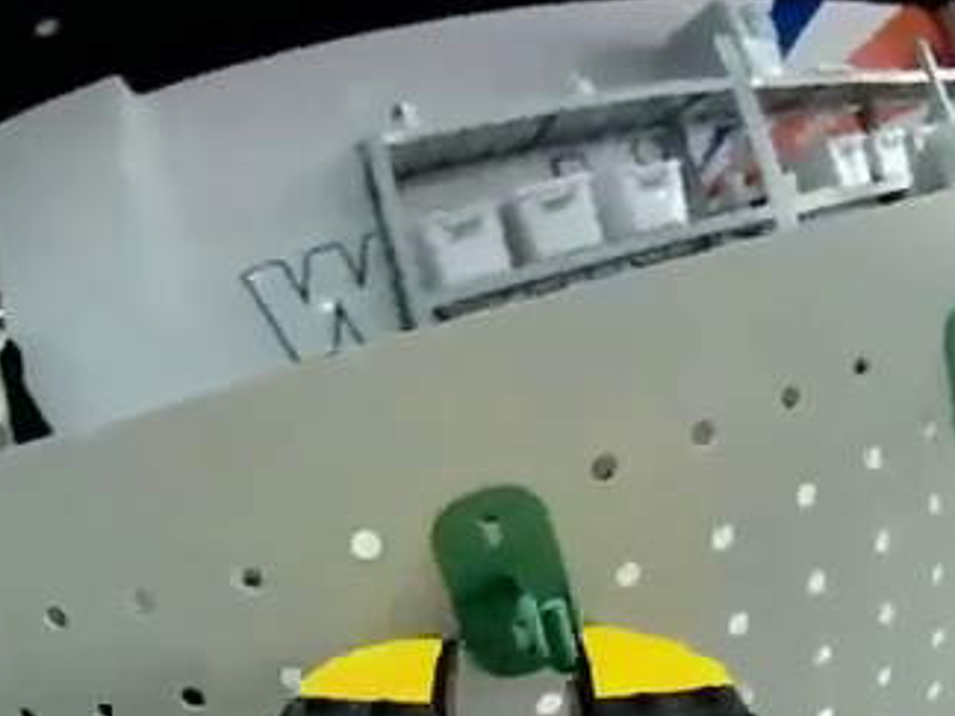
If a hand at the photo's centre retreats from the white pegboard mounting plate near x=785, y=505, does it go left or right?
left
Poking the white pegboard mounting plate near x=785, y=505 so it moves toward the image's vertical centre line: left or right side?
right
